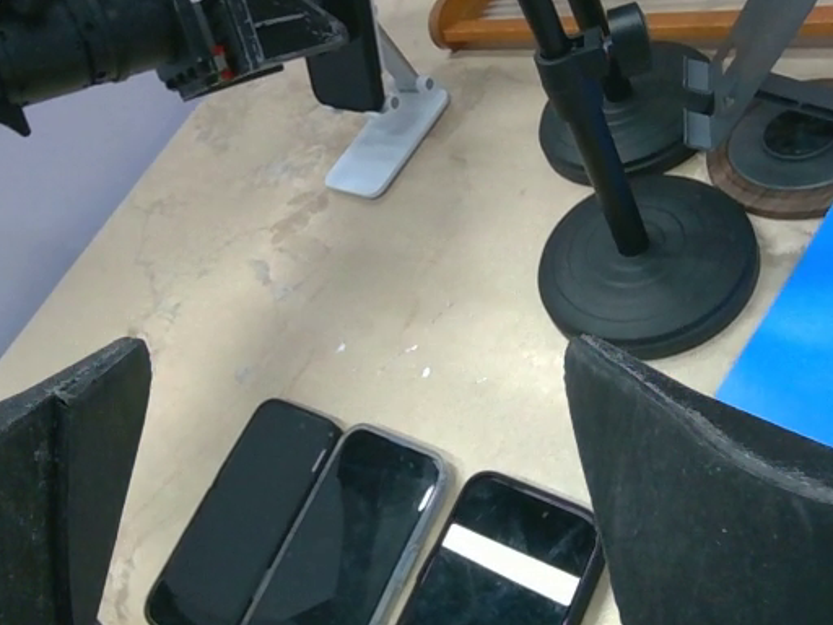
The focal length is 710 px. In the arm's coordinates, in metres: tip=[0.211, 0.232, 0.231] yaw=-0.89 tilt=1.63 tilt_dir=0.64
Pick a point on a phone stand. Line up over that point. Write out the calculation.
Phone stand: at (651, 251)
Going straight down, the gripper lands at: (637, 621)
Offset right in the image ≈ 0.056 m
Offset up in the image ≈ 0.166 m
Image right, in the arm's axes = (cos(yaw), sin(yaw)) = (cos(-0.89), sin(-0.89)) = (0.629, -0.777)
Image up, in the arm's axes = (-sin(yaw), cos(yaw)) = (0.777, 0.629)
Move = offset right · image right + offset up · image up = 0.056 · (0.629, -0.777) + 0.166 · (0.777, 0.629) = (0.164, 0.061) m
New position = tip + move = (0.211, 0.232) + (0.164, 0.061) = (0.375, 0.293) m
Length of the move = √(0.164² + 0.061²) = 0.175 m
Lined up before moving (within 0.02 m)? 0.175 ≥ 0.02, so no
